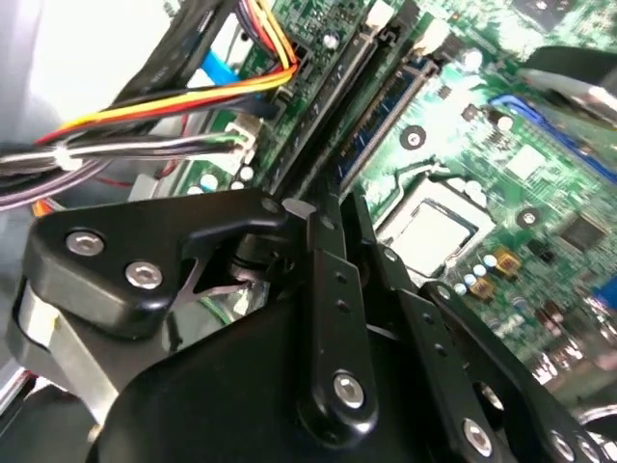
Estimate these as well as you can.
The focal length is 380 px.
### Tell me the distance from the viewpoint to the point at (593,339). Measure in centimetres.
20.9

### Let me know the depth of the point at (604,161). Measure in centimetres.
14.8

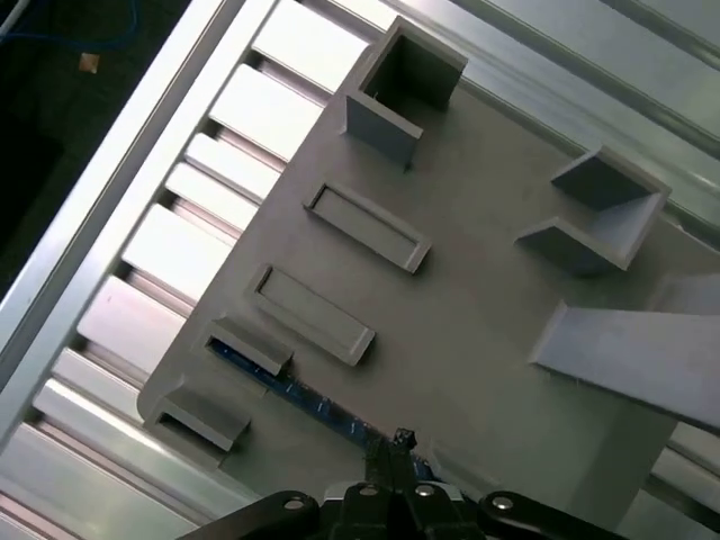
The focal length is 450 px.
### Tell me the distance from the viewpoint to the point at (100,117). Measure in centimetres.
102.1

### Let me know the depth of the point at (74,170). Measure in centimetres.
101.9

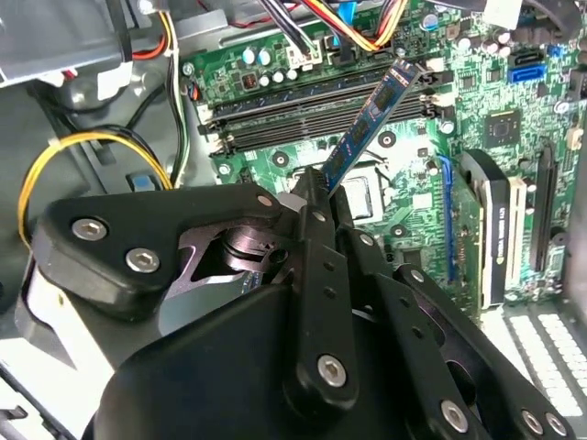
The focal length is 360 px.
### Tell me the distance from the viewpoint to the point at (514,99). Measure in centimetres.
22.1

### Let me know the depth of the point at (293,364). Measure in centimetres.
6.6

